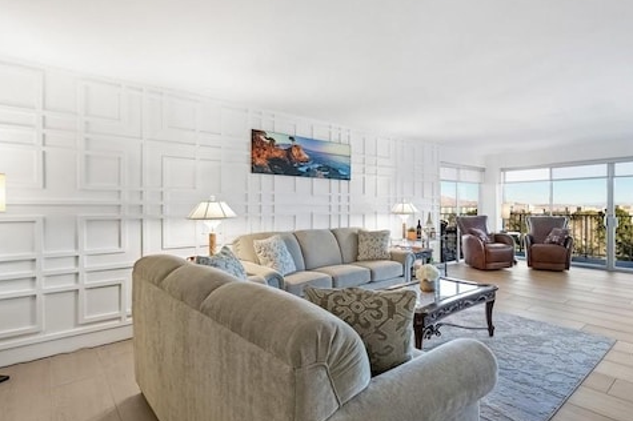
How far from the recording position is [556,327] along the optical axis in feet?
11.1

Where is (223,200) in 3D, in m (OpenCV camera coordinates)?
(-1.03, -0.12, 4.35)

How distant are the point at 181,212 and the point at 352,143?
265 centimetres

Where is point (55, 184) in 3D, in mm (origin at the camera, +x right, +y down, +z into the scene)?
(-2189, -228, 3409)

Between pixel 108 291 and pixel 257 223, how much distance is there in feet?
5.35

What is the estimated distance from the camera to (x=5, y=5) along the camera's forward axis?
2419 mm

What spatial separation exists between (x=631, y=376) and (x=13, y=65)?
528 centimetres

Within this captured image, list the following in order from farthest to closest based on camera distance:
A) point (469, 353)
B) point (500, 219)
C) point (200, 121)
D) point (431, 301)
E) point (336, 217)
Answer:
point (500, 219)
point (336, 217)
point (200, 121)
point (431, 301)
point (469, 353)

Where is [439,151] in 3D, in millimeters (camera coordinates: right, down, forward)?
(2434, -1168, 6928)

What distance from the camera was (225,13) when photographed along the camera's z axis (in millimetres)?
2341

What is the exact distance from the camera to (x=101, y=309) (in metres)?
3.66

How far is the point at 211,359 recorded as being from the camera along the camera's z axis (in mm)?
1465

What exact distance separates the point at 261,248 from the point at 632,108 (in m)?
4.64

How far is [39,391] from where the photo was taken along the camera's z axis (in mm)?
2766

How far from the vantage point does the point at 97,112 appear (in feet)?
11.7

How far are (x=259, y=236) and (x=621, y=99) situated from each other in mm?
4315

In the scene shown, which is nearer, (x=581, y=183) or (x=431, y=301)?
(x=431, y=301)

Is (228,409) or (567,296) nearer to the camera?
(228,409)

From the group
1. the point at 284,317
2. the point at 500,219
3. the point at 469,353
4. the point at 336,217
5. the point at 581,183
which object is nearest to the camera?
the point at 284,317

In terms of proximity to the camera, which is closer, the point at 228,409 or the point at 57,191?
the point at 228,409

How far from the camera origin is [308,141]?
4983 mm

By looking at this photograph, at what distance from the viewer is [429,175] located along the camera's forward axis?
6.73m

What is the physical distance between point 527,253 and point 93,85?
6.81 metres
